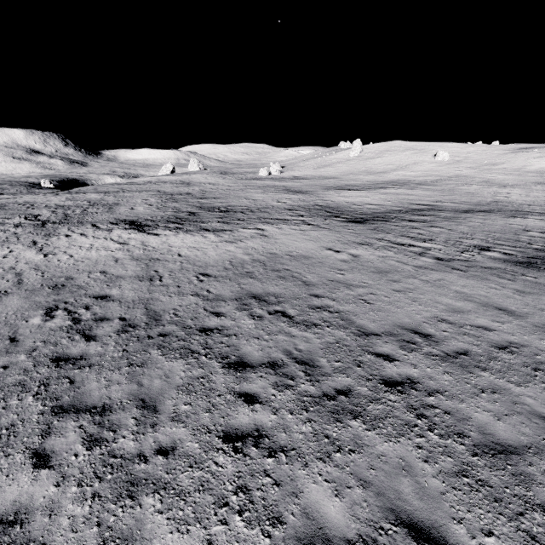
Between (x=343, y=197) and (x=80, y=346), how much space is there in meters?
36.7

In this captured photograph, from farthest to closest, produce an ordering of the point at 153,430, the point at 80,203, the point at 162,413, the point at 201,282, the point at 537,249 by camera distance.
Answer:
the point at 80,203 → the point at 537,249 → the point at 201,282 → the point at 162,413 → the point at 153,430

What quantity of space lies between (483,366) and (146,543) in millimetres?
8556

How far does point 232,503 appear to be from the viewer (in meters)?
4.55

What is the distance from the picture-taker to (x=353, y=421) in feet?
19.5

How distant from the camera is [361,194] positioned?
41.2 meters

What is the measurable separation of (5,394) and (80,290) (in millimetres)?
6072

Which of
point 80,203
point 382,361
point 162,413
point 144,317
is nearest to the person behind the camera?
point 162,413

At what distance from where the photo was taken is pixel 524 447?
5.40 metres

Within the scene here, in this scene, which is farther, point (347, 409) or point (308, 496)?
point (347, 409)

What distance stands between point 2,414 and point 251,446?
5.75 meters

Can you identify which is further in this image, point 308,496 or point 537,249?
point 537,249

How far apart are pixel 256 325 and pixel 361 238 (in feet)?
43.5

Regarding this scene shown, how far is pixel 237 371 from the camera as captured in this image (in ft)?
24.2

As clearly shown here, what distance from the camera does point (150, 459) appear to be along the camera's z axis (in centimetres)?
523

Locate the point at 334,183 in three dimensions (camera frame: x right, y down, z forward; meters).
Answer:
(12.54, -18.07, 55.34)

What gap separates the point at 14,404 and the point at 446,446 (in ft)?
31.6

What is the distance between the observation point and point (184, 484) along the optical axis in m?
4.82

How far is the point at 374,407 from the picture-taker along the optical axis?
6293mm

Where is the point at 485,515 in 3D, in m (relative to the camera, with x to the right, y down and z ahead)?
(3.43, 3.91, 4.38)

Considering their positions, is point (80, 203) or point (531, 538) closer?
point (531, 538)

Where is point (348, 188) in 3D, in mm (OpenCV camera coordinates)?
(13311, -14650, 47594)

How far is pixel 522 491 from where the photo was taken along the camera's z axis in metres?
4.69
